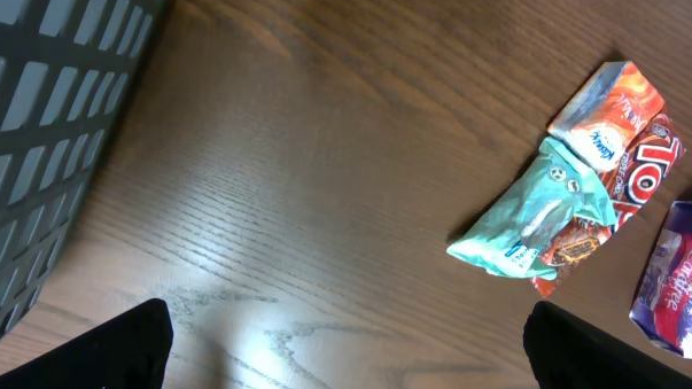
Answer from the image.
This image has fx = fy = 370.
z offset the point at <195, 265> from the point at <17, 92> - 16.3 centimeters
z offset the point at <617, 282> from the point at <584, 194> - 6.7 centimeters
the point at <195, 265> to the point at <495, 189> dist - 25.4 centimeters
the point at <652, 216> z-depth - 34.1 centimeters
